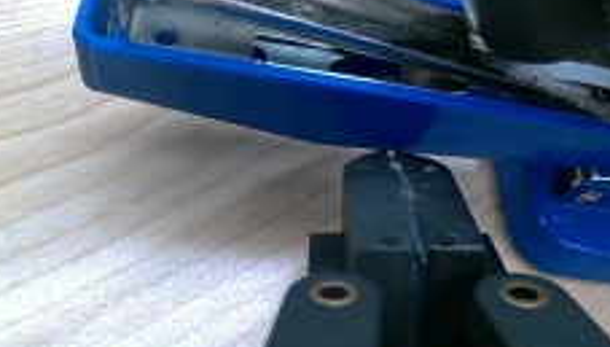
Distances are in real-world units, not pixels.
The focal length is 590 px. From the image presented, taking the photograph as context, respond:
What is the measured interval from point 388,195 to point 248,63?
1.04 inches

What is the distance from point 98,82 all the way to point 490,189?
83mm

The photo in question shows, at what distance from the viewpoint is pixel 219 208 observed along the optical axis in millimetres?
113

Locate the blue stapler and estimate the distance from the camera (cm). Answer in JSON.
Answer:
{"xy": [302, 106], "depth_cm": 8.7}

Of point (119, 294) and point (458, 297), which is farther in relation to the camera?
point (119, 294)

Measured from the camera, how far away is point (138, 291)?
0.101m

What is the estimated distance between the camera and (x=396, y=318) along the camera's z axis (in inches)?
2.49

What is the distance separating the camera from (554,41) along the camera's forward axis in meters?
0.081

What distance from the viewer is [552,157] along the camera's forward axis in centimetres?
10.1

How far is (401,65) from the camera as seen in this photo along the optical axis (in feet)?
0.294

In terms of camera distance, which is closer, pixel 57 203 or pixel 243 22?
pixel 243 22

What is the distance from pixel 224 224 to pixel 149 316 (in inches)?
0.85

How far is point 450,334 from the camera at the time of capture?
0.064m

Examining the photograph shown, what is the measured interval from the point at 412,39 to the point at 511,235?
5.2 centimetres

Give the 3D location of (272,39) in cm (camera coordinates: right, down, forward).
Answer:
(-0.5, -1.9, 8.5)

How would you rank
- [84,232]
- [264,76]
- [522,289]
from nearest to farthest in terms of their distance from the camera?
[522,289] < [264,76] < [84,232]

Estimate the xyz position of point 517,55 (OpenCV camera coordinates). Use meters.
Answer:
(0.031, -0.018, 0.085)

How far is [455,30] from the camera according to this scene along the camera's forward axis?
9.2cm
